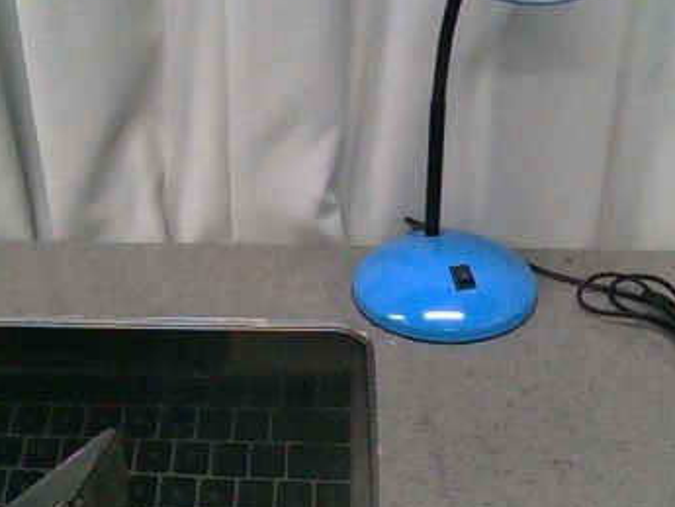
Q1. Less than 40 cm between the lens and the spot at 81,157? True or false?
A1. false

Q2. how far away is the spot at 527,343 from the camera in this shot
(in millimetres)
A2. around 542 mm

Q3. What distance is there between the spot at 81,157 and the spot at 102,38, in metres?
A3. around 0.101 m

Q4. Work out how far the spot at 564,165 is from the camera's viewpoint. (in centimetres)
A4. around 62.8 cm

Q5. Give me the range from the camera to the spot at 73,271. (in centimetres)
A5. around 65.0 cm

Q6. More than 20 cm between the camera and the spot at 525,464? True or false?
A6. true

